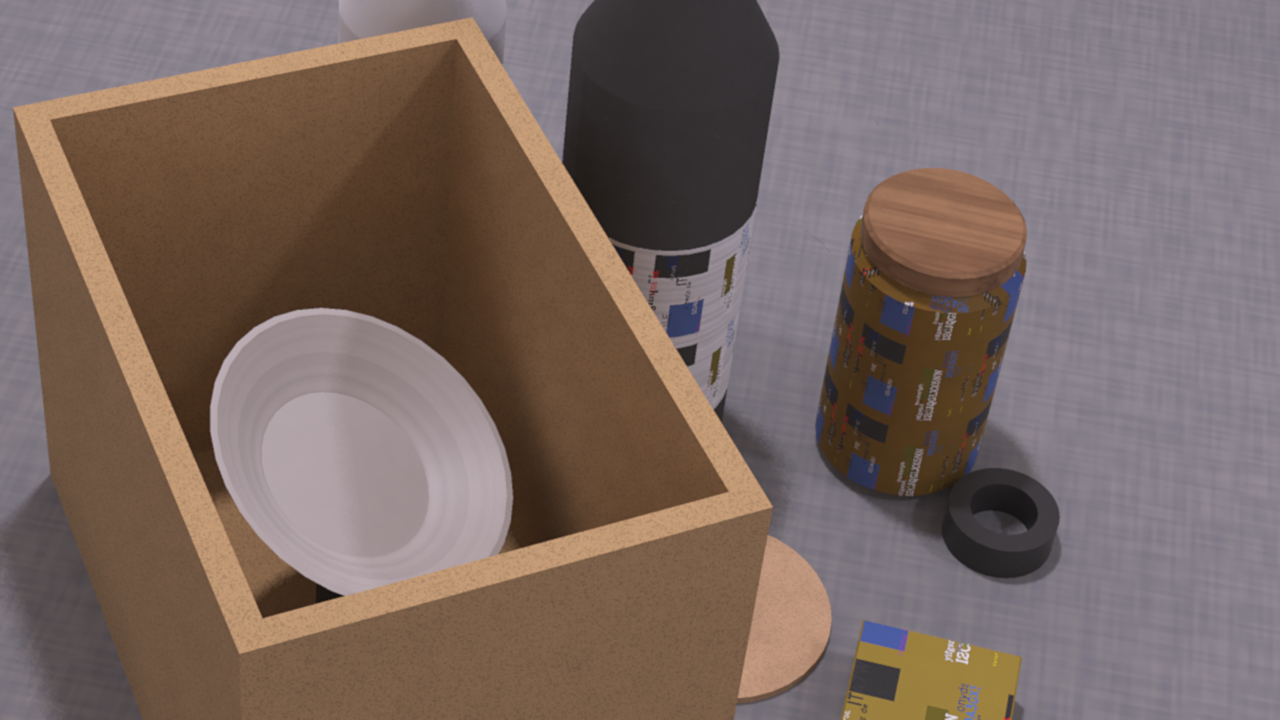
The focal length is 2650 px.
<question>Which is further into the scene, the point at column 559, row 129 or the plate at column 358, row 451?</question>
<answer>The point at column 559, row 129.</answer>
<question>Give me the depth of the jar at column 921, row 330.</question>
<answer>1.183 m.</answer>
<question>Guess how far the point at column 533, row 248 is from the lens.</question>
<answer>1.101 m.</answer>
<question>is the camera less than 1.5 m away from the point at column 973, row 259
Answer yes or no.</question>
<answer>Yes.</answer>
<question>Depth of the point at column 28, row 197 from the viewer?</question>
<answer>1.092 m.</answer>
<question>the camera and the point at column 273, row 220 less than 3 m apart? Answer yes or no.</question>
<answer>Yes.</answer>
